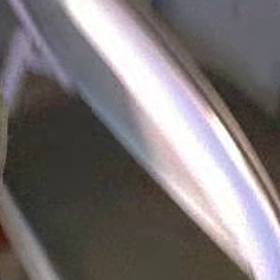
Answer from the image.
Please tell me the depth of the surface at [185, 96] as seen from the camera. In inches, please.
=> 9.7 inches from the camera.
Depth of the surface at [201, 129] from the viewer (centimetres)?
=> I'd estimate 24.9 centimetres.
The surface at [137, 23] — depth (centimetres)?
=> It's about 25.8 centimetres away.
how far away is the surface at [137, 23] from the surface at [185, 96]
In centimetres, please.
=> Straight line: 4.3 centimetres.
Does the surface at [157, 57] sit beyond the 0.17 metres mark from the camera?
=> Yes.
